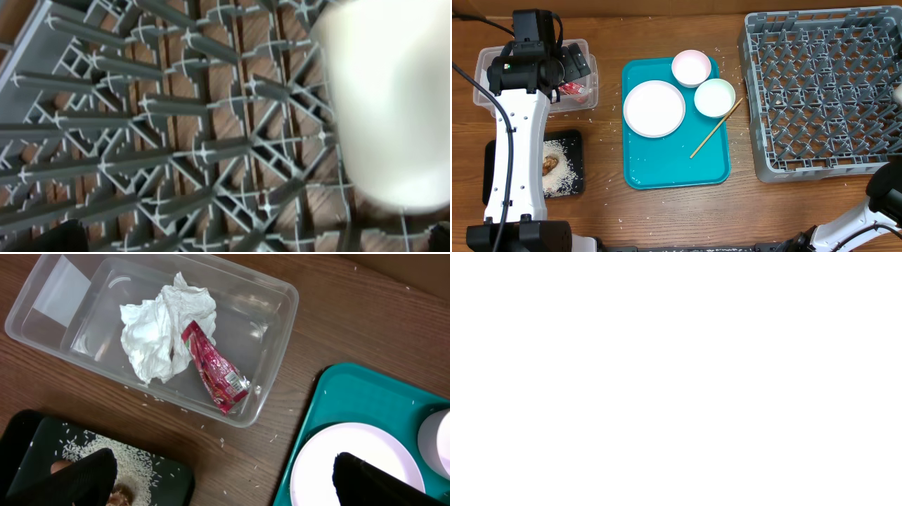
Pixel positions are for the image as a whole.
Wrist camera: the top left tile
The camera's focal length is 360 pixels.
[request] Range to the grey dish rack near [163, 135]? Answer in a sentence.
[reply] The distance from the camera to the grey dish rack near [163, 135] is 0.32 m.
[request] Of the two, the point at [383, 223] and the point at [133, 36], which one is farther back? Answer in a sentence.
[reply] Between the point at [383, 223] and the point at [133, 36], the greater distance from the camera belongs to the point at [133, 36].
[request] Would the point at [134, 186] be farther from the viewpoint than the point at [310, 114]?
[reply] Yes.
[request] the point at [296, 11] further from lens than the point at [78, 150]
[reply] No.
[request] Range to the point at [203, 85]? Answer in a sentence.
[reply] The point at [203, 85] lies at roughly 0.32 m from the camera.
[request] What's the distance between the grey dish rack near [163, 135] and the point at [310, 114]? Answer in a sentence.
[reply] In the real scene, the grey dish rack near [163, 135] and the point at [310, 114] are separated by 0.13 m, point to point.
